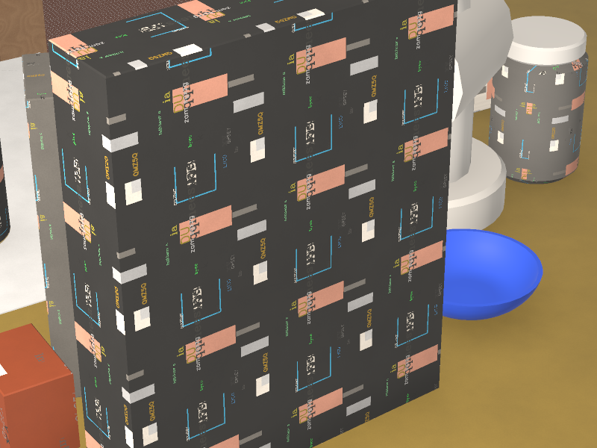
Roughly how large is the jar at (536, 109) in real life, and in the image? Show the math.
Physical span ≈ 13.3 cm
Endpoints: (529, 183), (545, 16)
Span in the image = √((545 − 529)² + (183 − 16)²) = 168 px
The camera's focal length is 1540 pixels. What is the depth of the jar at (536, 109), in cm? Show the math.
Distance from the camera = focal length × physical span ÷ span in the image = 1540 × 13.3 ÷ 168 = 121.9 cm
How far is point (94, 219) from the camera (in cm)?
79.9
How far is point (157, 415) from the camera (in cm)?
85.0
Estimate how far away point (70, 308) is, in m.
0.955
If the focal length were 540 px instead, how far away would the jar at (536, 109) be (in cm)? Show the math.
Distance from the camera = focal length × physical span ÷ span in the image = 540 × 13.3 ÷ 168 = 42.8 cm
